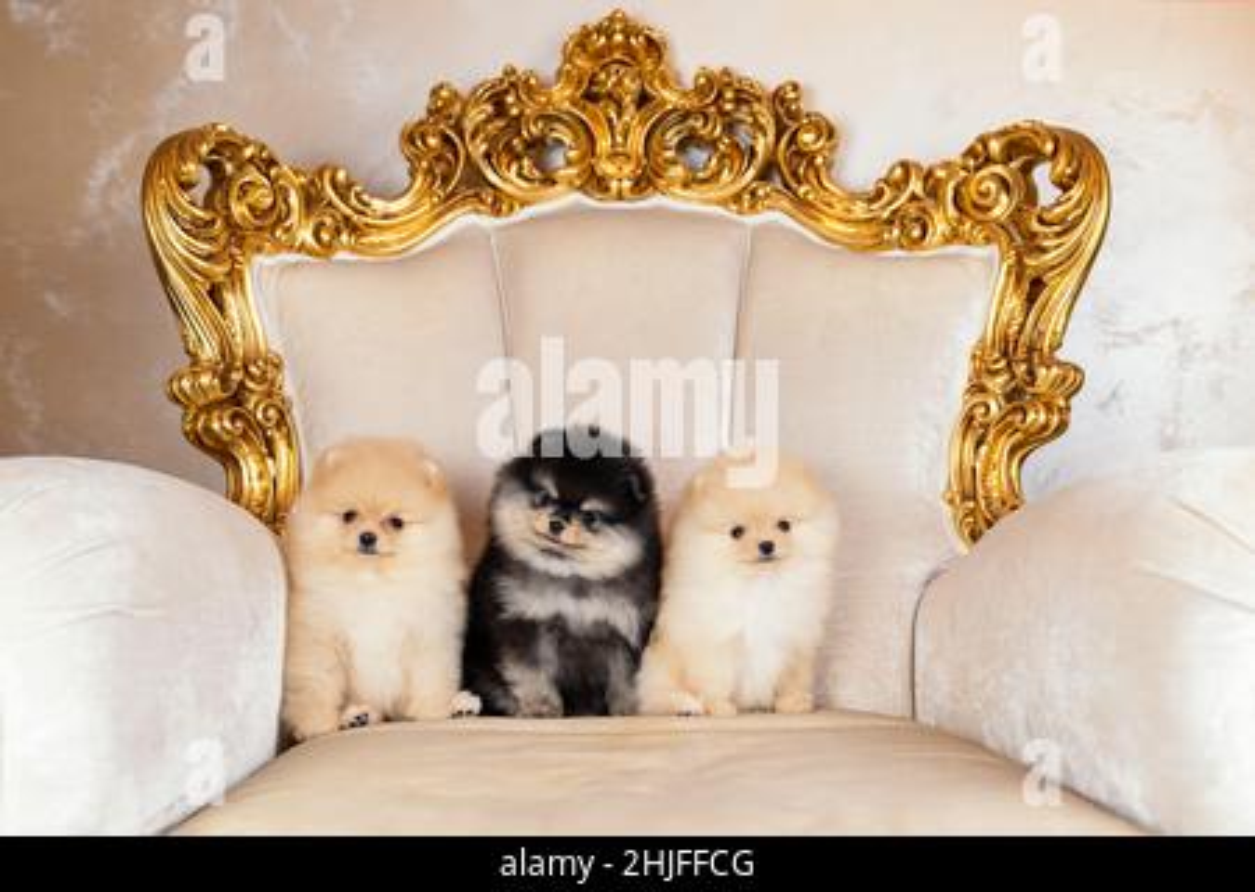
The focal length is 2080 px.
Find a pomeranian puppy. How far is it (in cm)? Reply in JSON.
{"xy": [375, 592], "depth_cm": 156.5}
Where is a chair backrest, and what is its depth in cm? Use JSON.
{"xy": [640, 308], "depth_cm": 174.2}
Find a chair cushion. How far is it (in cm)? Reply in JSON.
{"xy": [648, 779], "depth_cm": 136.1}
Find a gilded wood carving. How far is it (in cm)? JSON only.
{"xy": [628, 163], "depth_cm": 182.8}
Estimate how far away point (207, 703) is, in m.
1.37
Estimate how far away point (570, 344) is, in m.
1.74
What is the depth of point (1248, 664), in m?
1.26
